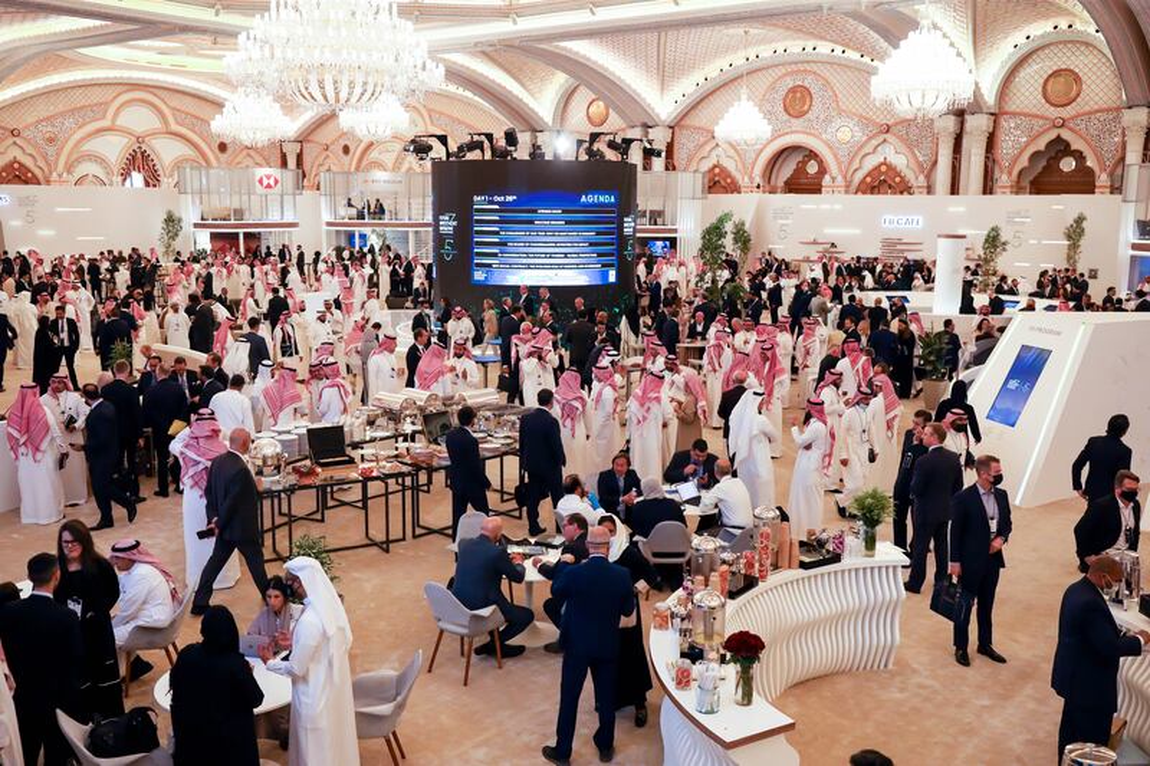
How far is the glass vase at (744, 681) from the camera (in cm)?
467.6
